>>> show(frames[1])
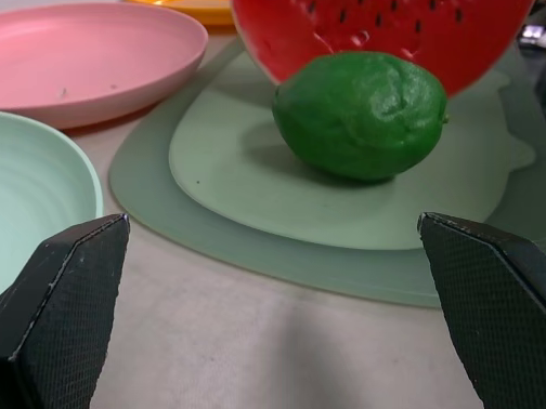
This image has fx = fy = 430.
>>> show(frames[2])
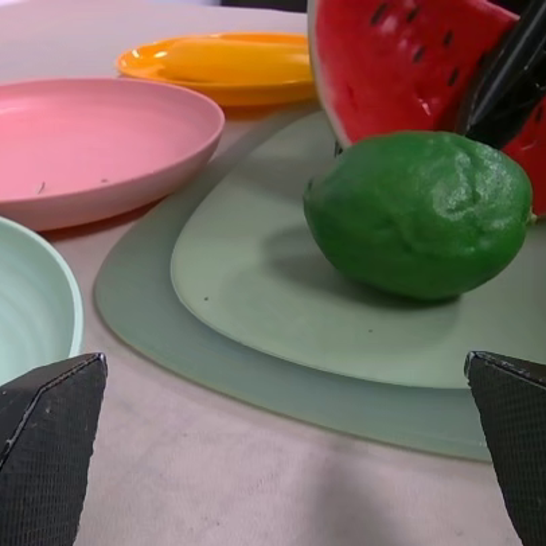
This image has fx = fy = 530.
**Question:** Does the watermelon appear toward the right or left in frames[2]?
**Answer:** Right

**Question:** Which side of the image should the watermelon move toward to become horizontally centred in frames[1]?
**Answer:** Left

